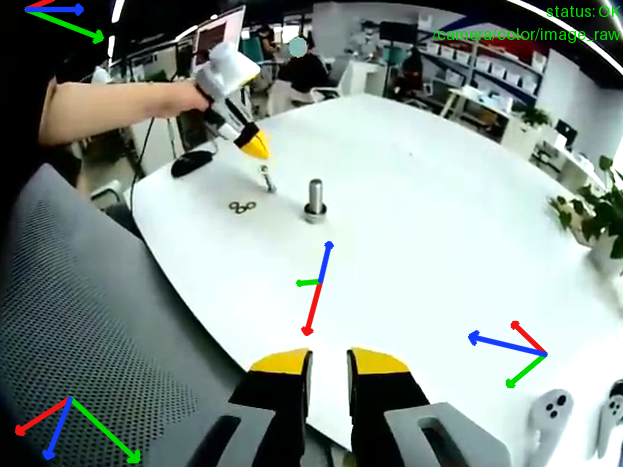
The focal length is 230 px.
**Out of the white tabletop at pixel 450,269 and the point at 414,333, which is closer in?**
The point at 414,333.

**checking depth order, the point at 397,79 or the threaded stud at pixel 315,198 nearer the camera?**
The threaded stud at pixel 315,198.

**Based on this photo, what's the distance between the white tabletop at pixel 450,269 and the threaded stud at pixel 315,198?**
227 mm.

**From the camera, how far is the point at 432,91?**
3841 mm.

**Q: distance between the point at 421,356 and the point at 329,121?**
711 mm.

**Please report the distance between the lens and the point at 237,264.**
311 mm.

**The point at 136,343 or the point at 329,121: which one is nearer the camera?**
The point at 136,343.

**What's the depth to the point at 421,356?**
216 mm.

